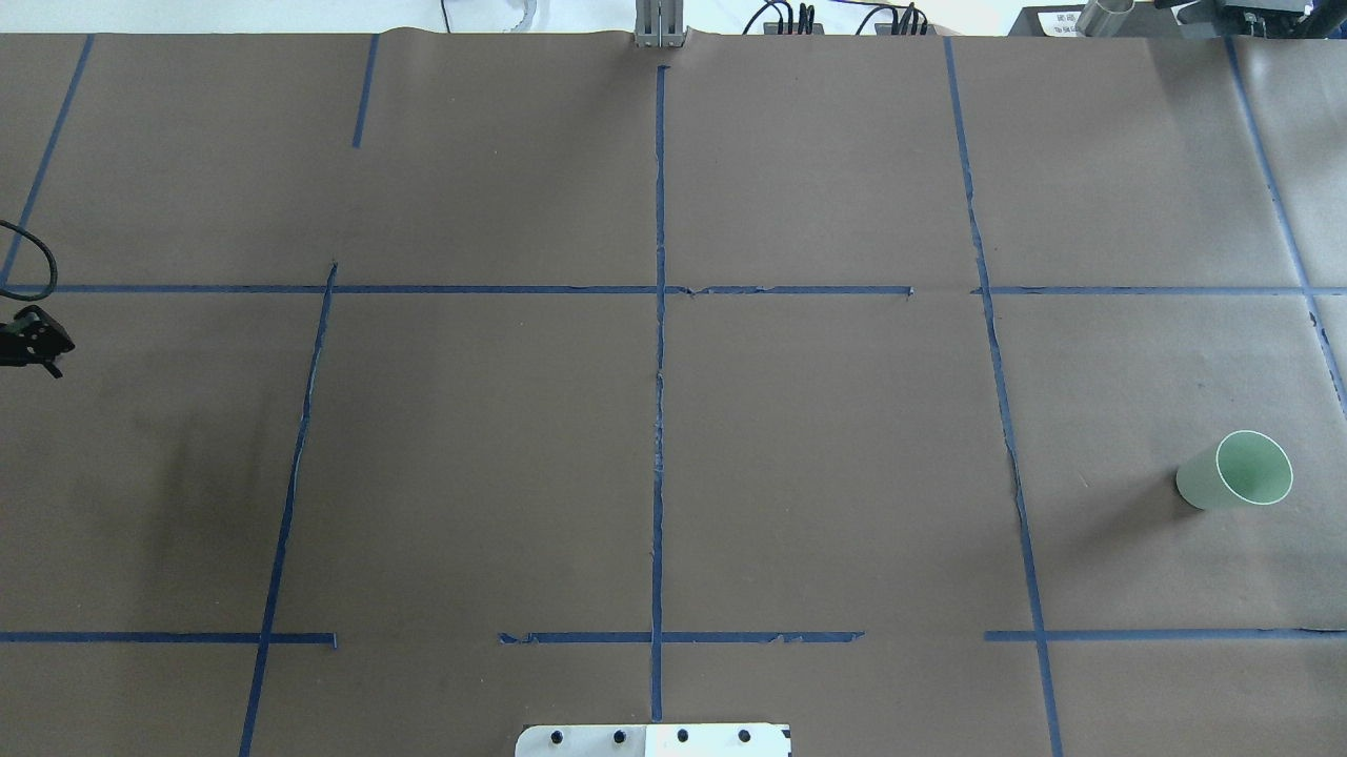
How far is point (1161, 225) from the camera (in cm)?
93.5
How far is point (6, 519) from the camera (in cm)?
78.9
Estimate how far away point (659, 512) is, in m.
0.801
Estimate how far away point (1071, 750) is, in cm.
72.6
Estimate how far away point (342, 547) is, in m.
0.788
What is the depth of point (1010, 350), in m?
0.871
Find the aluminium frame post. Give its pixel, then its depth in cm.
(658, 23), 99.0 cm
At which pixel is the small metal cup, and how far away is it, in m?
(1099, 19), 1.074 m
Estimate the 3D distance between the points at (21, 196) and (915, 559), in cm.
118.4
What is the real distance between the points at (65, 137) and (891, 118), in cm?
110.8
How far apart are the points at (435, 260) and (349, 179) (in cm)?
17.0
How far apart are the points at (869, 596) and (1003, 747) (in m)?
0.186
